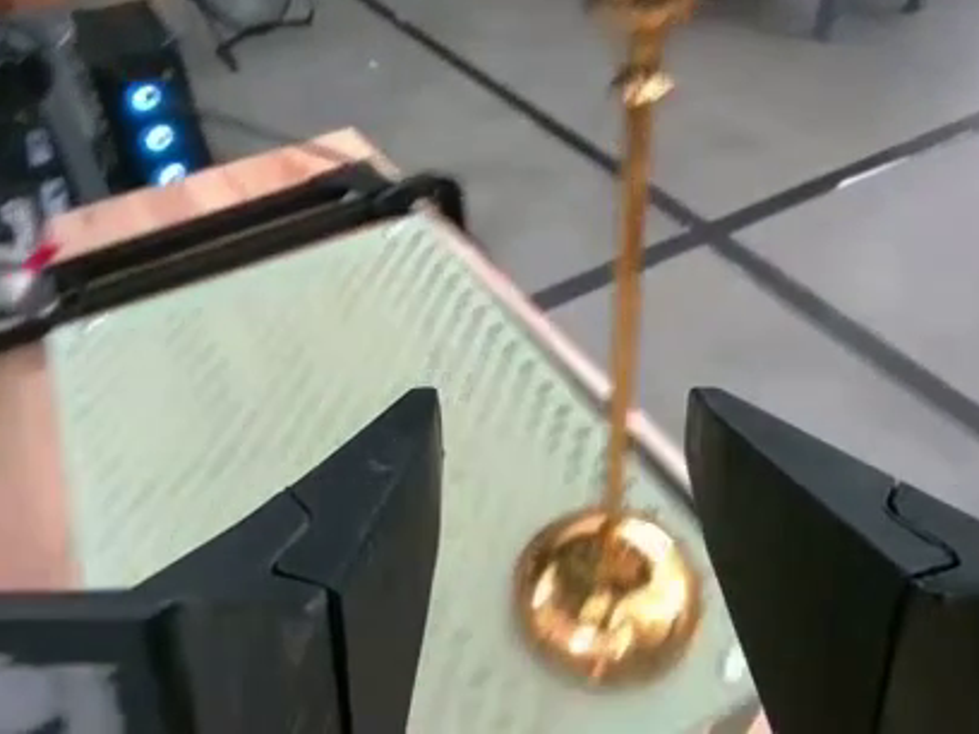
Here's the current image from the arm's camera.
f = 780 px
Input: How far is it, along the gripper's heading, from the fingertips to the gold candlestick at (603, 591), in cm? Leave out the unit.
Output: 12.5
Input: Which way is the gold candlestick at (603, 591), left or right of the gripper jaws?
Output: right
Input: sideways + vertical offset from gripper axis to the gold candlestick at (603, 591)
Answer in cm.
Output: right: 2.3, then down: 13.7
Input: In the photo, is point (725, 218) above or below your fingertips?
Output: above
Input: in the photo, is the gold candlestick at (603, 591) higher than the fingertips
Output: no
